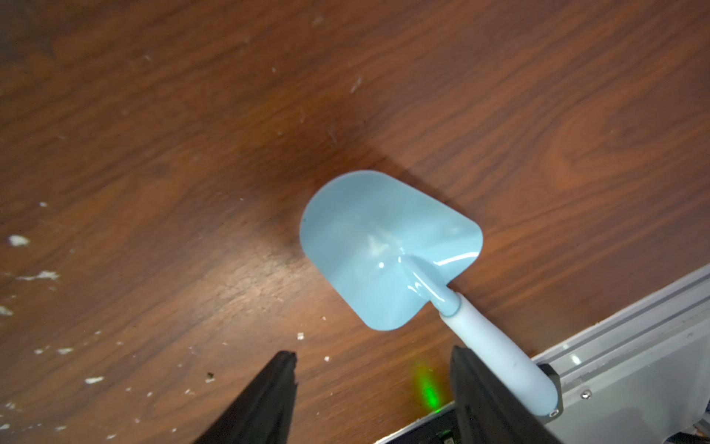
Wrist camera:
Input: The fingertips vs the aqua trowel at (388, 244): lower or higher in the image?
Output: Lower.
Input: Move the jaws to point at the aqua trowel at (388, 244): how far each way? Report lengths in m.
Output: Right by 0.010 m; up by 0.025 m.
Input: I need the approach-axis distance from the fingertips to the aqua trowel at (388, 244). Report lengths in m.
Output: 0.042 m.
